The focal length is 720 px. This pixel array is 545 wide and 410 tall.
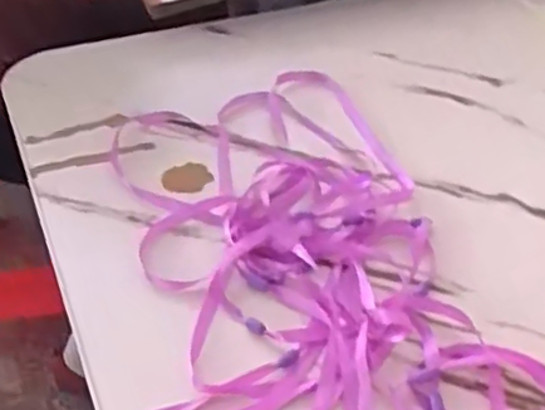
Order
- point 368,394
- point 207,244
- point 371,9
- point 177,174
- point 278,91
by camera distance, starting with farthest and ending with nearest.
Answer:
point 371,9 → point 278,91 → point 177,174 → point 207,244 → point 368,394

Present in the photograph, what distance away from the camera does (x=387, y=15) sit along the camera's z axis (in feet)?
2.705

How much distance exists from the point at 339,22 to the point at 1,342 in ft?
2.945

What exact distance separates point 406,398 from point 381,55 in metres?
0.423

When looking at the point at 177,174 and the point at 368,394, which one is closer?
the point at 368,394

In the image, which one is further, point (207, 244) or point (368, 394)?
point (207, 244)

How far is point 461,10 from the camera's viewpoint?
2.725ft

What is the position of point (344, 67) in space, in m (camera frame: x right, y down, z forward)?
(0.077, -0.142, 0.755)

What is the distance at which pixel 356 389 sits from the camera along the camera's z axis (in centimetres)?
44.3

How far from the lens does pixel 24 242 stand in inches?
68.36

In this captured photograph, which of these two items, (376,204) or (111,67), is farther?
(111,67)

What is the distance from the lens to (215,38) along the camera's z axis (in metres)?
0.816

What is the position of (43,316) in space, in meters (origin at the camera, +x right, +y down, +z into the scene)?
(-0.405, 0.202, 1.331)

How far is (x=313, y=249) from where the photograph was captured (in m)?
0.540

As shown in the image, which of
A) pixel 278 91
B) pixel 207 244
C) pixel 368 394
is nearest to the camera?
pixel 368 394

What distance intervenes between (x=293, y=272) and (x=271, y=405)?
0.116 meters

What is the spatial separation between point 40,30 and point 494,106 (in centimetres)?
55.6

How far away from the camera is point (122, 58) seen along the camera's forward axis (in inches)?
30.02

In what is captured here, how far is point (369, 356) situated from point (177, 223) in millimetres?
195

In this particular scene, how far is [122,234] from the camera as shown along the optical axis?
1.876 feet

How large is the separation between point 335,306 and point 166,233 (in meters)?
0.152

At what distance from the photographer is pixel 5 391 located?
1.390m

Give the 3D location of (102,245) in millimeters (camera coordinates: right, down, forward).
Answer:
(-127, 32, 561)
